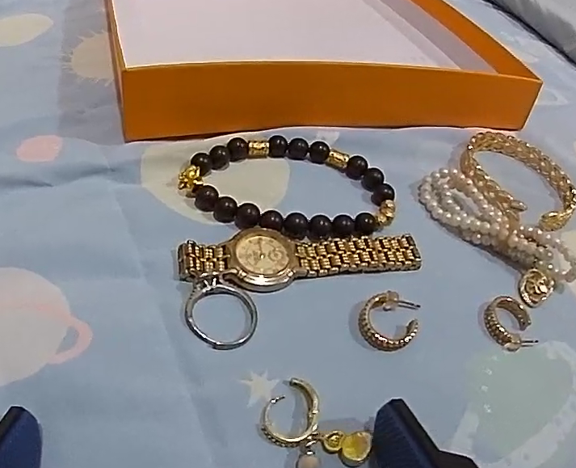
The distance between the camera and the charm earring near (308,435) comes out to 5 inches.
The z-distance from the camera to the point at (345,74) is 8 inches.
The camera sees the point at (89,397) at a depth of 4 inches.
The segment joining the point at (62,94) and the point at (24,276) has a length of 4 inches.
From the lens, the point at (24,276) is about 5 inches away.
